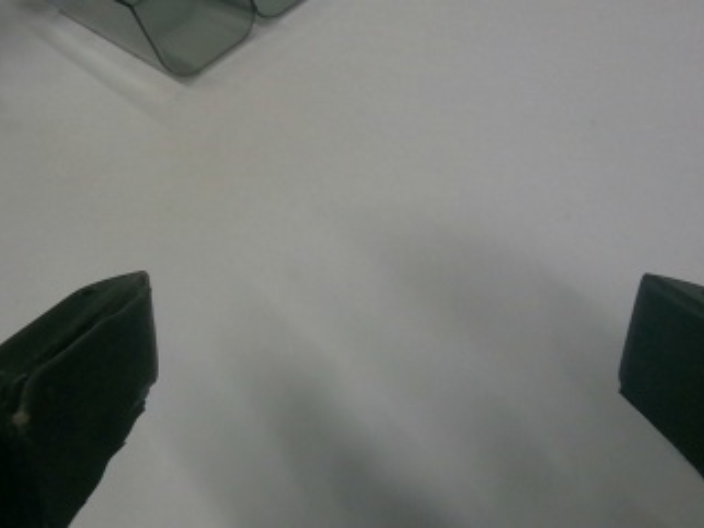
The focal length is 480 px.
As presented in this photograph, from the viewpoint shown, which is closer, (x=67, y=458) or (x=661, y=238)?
(x=67, y=458)

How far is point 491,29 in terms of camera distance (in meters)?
0.224

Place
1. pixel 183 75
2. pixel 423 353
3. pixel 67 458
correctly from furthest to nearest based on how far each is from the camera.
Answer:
1. pixel 183 75
2. pixel 423 353
3. pixel 67 458

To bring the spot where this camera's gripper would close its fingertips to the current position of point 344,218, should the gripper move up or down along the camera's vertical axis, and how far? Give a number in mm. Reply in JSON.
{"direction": "up", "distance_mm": 23}

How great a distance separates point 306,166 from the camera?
197 millimetres

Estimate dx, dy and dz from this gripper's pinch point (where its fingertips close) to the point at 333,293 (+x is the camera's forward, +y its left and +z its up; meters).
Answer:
(0.047, 0.012, -0.003)

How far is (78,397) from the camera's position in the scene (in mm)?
64

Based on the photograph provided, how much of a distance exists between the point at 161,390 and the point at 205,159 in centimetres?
10.7

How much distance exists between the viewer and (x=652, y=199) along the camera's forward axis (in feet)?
0.509

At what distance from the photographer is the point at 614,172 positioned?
0.164 meters

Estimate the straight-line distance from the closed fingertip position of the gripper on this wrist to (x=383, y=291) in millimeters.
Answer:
44

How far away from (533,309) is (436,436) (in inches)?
1.86

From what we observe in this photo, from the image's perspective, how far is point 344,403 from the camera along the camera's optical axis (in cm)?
13.7

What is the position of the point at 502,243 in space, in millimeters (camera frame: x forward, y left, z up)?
(157, -49, 7)

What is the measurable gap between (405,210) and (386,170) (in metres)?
0.022

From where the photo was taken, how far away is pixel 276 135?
212 millimetres

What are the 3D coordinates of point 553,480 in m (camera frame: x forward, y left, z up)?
(0.116, -0.049, -0.052)

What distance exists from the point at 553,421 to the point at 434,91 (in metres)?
0.143

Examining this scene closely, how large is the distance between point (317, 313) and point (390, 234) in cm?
3.8

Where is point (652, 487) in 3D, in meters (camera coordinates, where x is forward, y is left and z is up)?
(0.112, -0.069, -0.052)

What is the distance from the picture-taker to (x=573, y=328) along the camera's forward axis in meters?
0.137

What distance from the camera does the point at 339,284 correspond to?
0.527 ft

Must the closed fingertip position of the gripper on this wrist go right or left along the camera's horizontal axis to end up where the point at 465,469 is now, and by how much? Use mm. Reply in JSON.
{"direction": "right", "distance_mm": 23}

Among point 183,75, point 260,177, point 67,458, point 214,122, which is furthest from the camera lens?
point 183,75

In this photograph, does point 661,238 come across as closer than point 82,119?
Yes

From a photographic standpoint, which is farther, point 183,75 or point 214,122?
point 183,75
